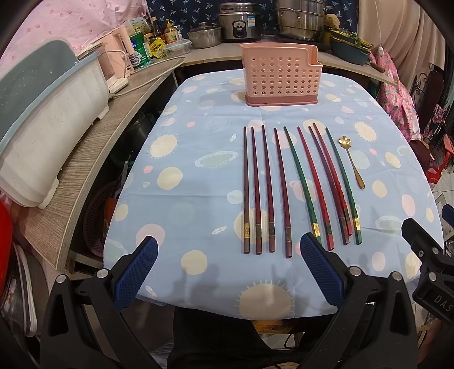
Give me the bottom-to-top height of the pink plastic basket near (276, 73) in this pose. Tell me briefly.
It's 14.6 cm tall.

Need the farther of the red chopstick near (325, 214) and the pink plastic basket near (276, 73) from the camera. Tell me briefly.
The pink plastic basket lies farther out.

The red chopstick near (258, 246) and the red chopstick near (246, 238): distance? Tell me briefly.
Around 1.9 cm, point to point.

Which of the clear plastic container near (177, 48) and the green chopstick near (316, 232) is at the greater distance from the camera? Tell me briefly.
It would be the clear plastic container.

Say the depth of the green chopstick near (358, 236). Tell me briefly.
18.6 cm.

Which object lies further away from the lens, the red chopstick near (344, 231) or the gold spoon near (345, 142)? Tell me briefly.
It's the gold spoon.

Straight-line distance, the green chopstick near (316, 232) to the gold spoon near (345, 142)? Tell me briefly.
About 20.2 cm, straight-line.

